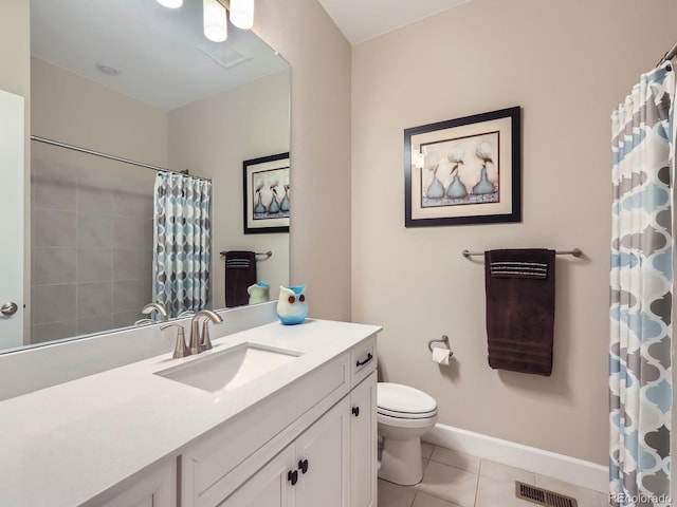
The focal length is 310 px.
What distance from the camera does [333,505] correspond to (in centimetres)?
105

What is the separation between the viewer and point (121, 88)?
1.00 metres

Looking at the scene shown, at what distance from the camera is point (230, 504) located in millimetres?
660

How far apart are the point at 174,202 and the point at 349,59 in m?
1.77

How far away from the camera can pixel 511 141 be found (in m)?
1.74

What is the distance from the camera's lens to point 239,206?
1422 millimetres

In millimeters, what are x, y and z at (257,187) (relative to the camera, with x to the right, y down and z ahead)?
(-389, -318, 1485)

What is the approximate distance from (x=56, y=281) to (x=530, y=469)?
7.62 feet

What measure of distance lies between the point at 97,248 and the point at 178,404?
563mm

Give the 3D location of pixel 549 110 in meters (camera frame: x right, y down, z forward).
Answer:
(1.14, -0.78, 1.67)

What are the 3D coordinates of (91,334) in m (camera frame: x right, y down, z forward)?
(-0.71, 0.23, 0.89)

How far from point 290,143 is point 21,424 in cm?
142

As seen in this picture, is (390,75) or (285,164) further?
(390,75)

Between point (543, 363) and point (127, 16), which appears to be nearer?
point (127, 16)

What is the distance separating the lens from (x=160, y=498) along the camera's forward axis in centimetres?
53

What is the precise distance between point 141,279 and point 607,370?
217 cm

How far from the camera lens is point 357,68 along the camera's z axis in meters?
2.24

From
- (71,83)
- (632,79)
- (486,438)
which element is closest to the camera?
(71,83)

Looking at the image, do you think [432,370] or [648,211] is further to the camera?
[432,370]

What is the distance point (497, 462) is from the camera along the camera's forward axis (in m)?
1.79

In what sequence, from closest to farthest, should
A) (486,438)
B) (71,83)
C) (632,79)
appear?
(71,83) → (632,79) → (486,438)

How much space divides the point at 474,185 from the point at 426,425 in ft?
4.45

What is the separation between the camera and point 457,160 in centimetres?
189
